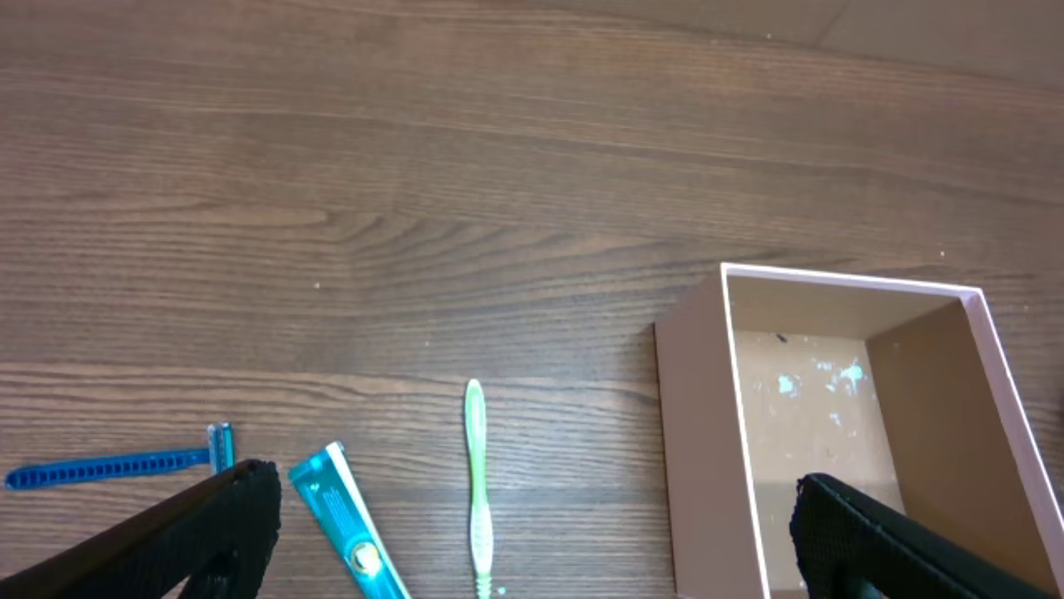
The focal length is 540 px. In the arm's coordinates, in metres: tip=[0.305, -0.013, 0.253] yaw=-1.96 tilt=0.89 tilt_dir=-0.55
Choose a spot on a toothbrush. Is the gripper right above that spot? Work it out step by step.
Toothbrush: at (482, 539)
Going straight down, the gripper lands at: (448, 525)
Gap right in the picture ≈ 0.020 m
Gap up in the picture ≈ -0.008 m
Picture right, in the arm's axes = (cos(yaw), sin(yaw)) = (cos(-1.96), sin(-1.96)) = (-0.379, -0.925)
Picture up, in the arm's axes = (-sin(yaw), cos(yaw)) = (0.925, -0.379)
Move = gap right × picture right + gap up × picture up = 0.020 × (-0.379, -0.925) + (-0.008) × (0.925, -0.379) = (-0.015, -0.015) m
Goal = tip + move = (0.305, -0.013) + (-0.015, -0.015) = (0.290, -0.028) m
Length of the move = √((-0.015)² + (-0.015)²) = 0.021 m
Lined up (within 0.02 m)? 0.021 ≥ 0.02, so no
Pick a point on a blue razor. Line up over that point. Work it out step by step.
Blue razor: at (157, 463)
Going straight down, the gripper lands at: (448, 525)
Gap right in the picture ≈ -0.171 m
Gap up in the picture ≈ 0.030 m
Picture right, in the arm's axes = (cos(yaw), sin(yaw)) = (cos(-1.96), sin(-1.96)) = (-0.379, -0.925)
Picture up, in the arm's axes = (-sin(yaw), cos(yaw)) = (0.925, -0.379)
Move = gap right × picture right + gap up × picture up = -0.171 × (-0.379, -0.925) + 0.030 × (0.925, -0.379) = (0.093, 0.147) m
Goal = tip + move = (0.305, -0.013) + (0.093, 0.147) = (0.398, 0.134) m
Length of the move = √(0.093² + 0.147²) = 0.174 m
Lined up to begin with (within 0.02 m)? 0.174 ≥ 0.02, so no
